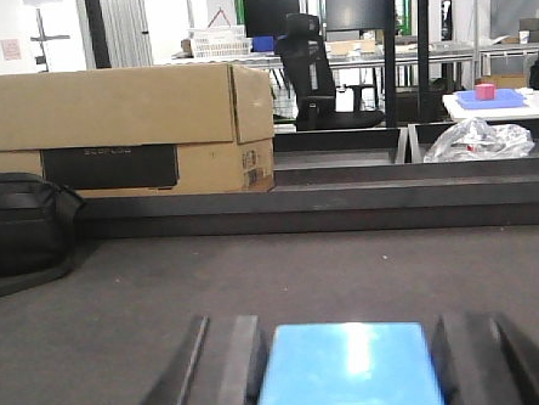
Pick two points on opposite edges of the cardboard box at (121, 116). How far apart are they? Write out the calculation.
Actual size ~ 21.0 cm
Edges: (119, 68), (125, 195)
Size in pixels = sqrt((125 - 119)**2 + (195 - 68)**2) = 127 px
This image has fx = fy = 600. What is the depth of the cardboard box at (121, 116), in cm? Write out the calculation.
Distance = focal length * actual size / size in pixels = 600 * 21.0 / 127 = 99.2 cm
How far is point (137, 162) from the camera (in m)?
1.012
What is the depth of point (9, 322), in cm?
77.8
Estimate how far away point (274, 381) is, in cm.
9.4
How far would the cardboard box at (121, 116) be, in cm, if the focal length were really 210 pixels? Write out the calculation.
Distance = focal length * actual size / size in pixels = 210 * 21.0 / 127 = 34.7 cm
